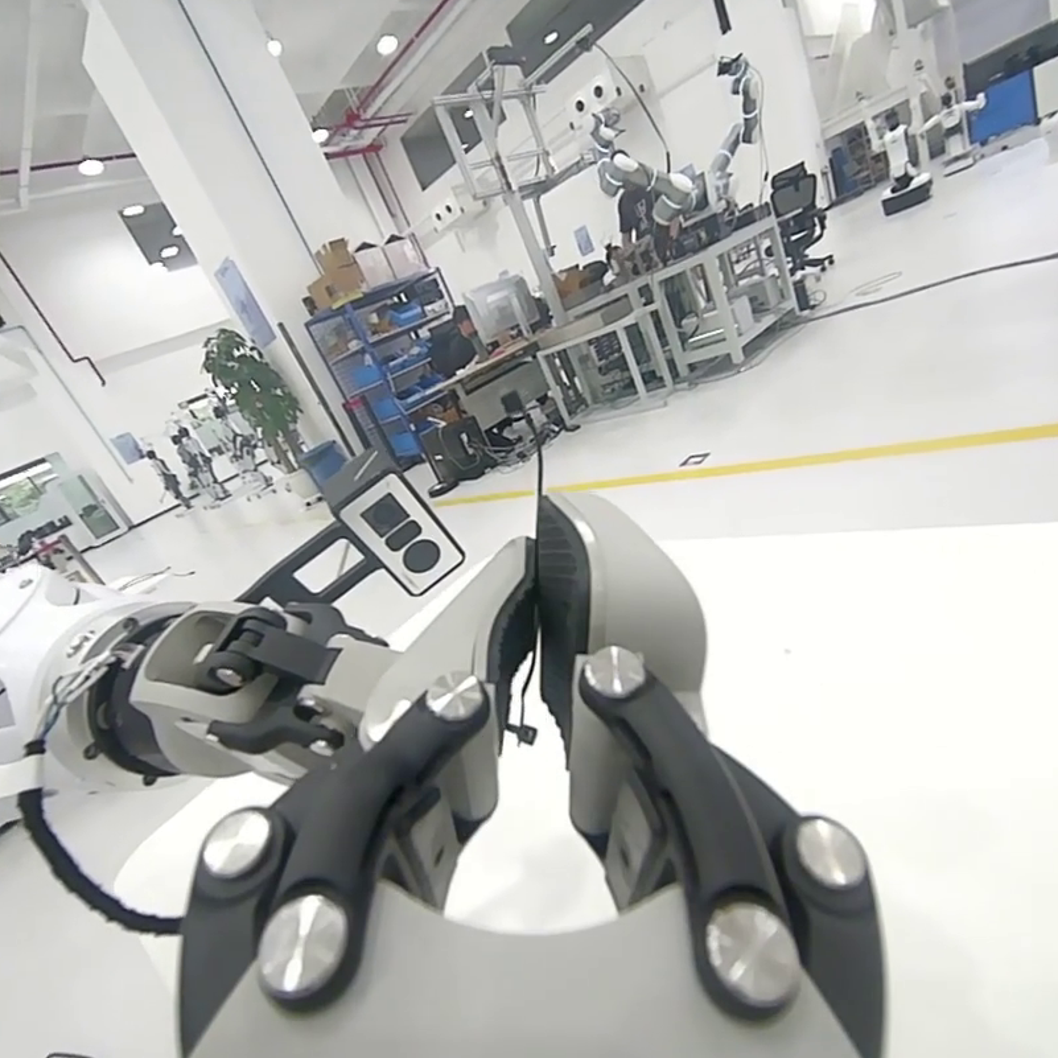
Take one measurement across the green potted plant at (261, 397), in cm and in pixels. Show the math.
Physical span ≈ 133.5 cm
Edges: (211, 335), (301, 447)
Apparent span = √((301 - 211)² + (447 - 335)²) = 144 px
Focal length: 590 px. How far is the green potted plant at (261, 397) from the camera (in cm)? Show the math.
Distance from the camera = focal length × physical span / apparent span = 590 × 133.5 / 144 = 547.0 cm
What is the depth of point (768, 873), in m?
0.064
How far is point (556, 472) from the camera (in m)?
3.608
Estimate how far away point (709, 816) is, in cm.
6.9
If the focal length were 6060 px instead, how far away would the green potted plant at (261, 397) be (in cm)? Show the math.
Distance from the camera = focal length × physical span / apparent span = 6060 × 133.5 / 144 = 5618.1 cm
